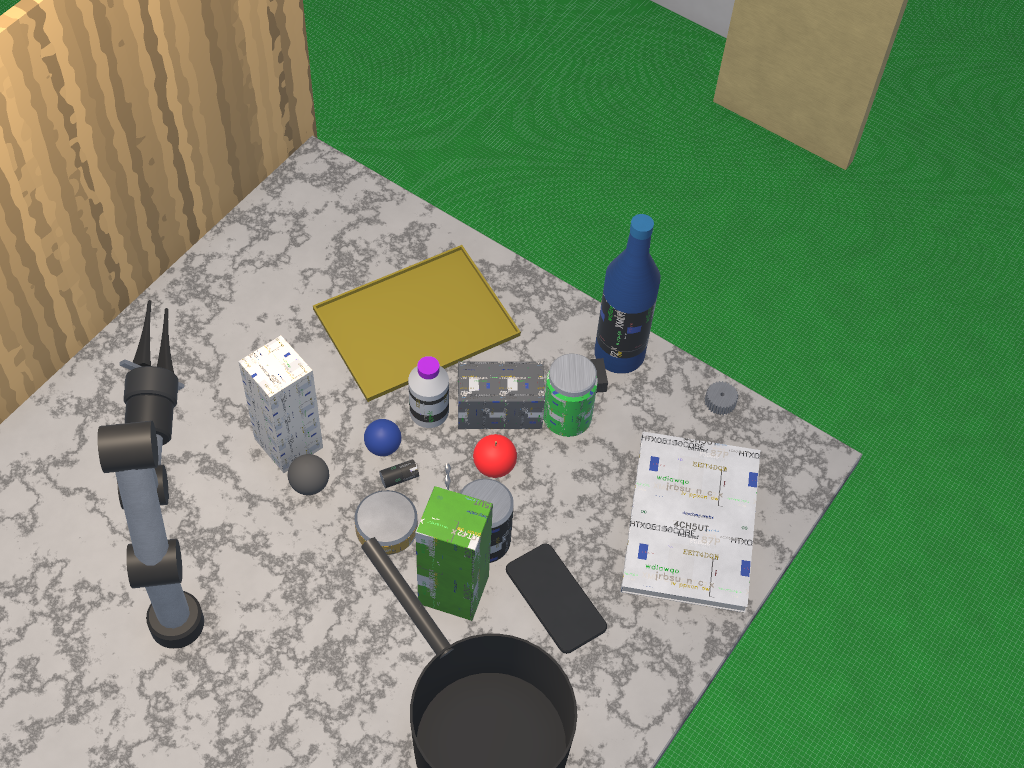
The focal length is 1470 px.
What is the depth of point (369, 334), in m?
2.179
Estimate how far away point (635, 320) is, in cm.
205.0
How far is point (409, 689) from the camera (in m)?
1.881
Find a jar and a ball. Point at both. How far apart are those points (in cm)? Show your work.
Jar: at (570, 395), depth ≈ 200.6 cm
Ball: at (308, 474), depth ≈ 198.7 cm
Difference across the image ≈ 37.1 cm
Depth difference = 200.6 - 198.7 = 1.9 cm
Total distance = √(difference across the image² + depth difference²) = √(37.1² + 1.9²) = 37.1 cm
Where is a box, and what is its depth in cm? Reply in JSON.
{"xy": [281, 402], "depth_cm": 191.1}
